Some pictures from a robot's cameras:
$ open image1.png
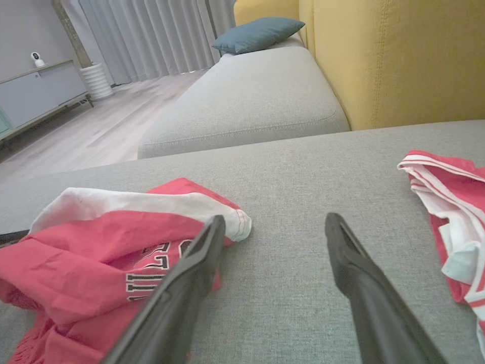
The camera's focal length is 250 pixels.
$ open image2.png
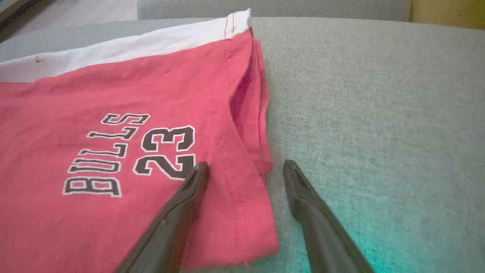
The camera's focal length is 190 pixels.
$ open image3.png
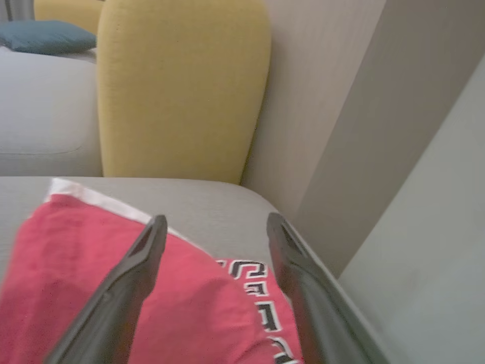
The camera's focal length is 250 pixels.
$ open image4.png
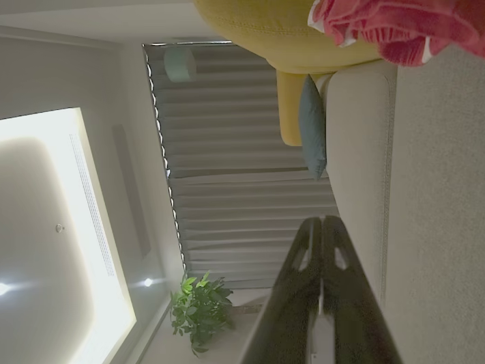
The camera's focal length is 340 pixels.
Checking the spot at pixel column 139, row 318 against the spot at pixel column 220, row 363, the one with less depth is the spot at pixel column 220, row 363.
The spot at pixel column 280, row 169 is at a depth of 4015mm.
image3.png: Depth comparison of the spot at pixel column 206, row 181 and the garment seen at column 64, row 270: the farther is the spot at pixel column 206, row 181.
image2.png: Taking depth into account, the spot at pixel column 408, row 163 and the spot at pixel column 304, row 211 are 65mm apart.
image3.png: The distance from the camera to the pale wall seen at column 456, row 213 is 444mm.
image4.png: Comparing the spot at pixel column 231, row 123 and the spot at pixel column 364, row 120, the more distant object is the spot at pixel column 231, row 123.
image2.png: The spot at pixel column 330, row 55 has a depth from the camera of 151mm.
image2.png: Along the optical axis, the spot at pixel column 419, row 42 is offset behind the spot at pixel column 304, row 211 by 72mm.
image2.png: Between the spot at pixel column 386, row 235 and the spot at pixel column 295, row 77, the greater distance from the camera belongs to the spot at pixel column 295, row 77.
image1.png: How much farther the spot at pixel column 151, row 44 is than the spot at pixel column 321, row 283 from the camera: 3436mm.
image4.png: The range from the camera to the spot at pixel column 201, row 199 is 4261mm.
